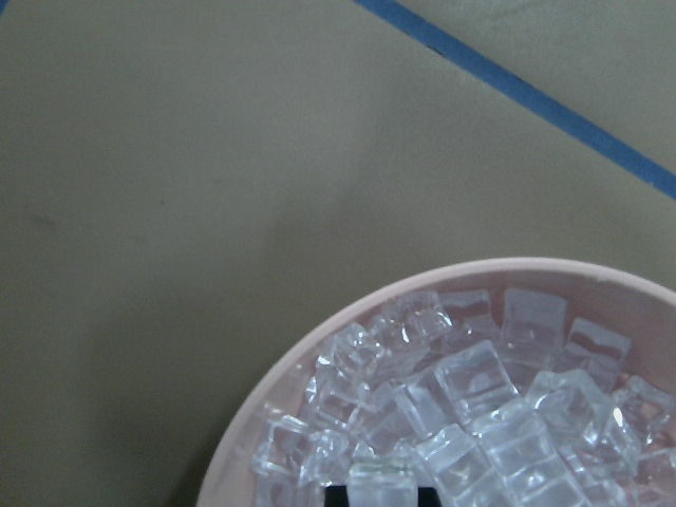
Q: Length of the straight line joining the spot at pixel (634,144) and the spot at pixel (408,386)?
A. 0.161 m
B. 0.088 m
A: A.
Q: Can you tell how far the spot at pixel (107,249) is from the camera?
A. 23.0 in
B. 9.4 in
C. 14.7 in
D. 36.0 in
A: B.
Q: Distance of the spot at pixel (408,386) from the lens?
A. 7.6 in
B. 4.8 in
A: A.
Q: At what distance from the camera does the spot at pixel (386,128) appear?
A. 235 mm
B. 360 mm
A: A.
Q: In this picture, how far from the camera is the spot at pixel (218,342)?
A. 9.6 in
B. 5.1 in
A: A.
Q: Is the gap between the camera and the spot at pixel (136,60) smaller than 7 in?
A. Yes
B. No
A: B.
